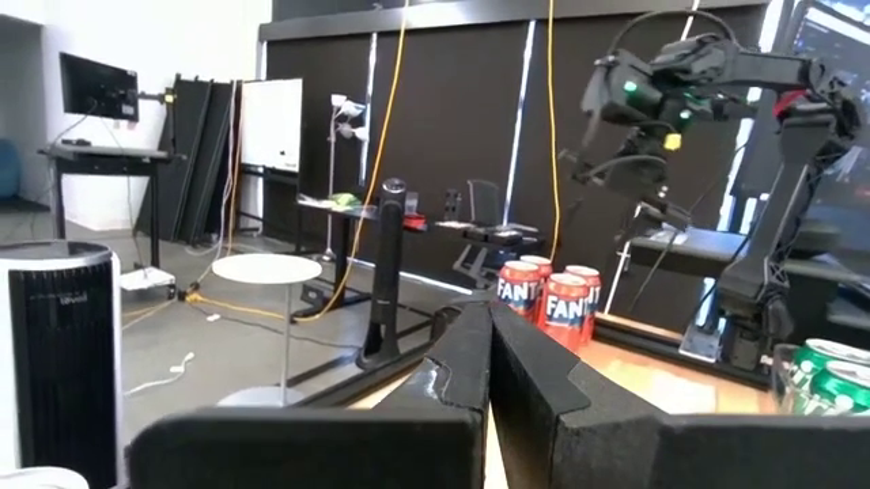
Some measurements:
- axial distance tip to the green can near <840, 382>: 0.224 m.
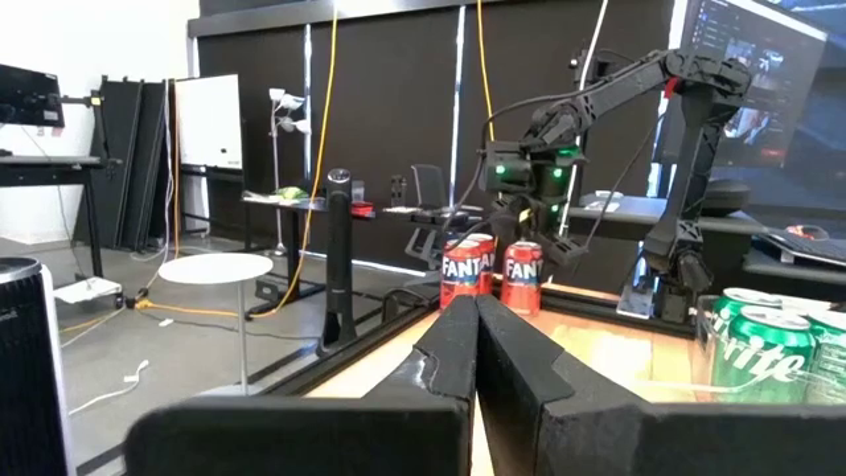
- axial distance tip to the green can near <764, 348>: 0.241 m.
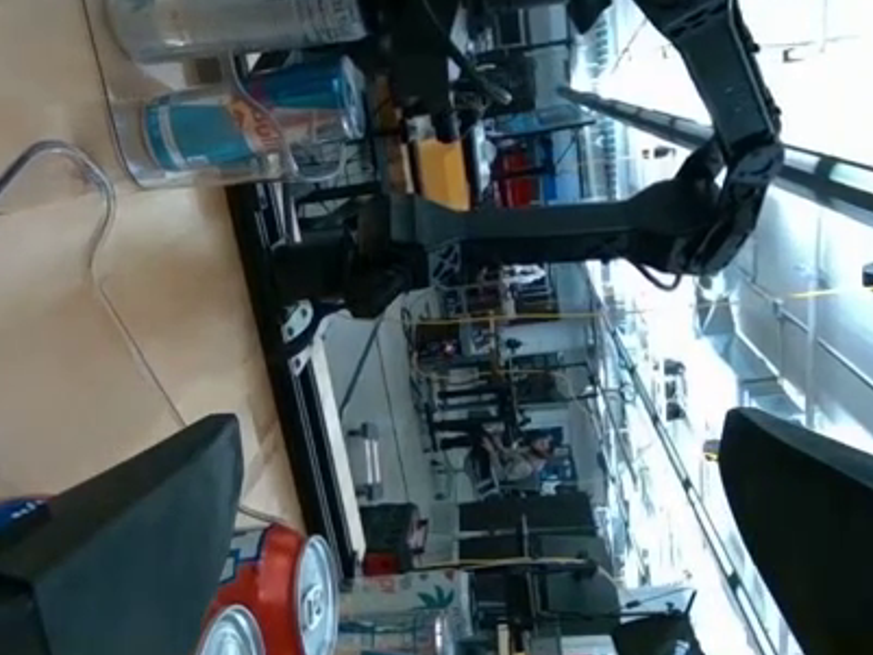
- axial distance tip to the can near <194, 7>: 0.311 m.
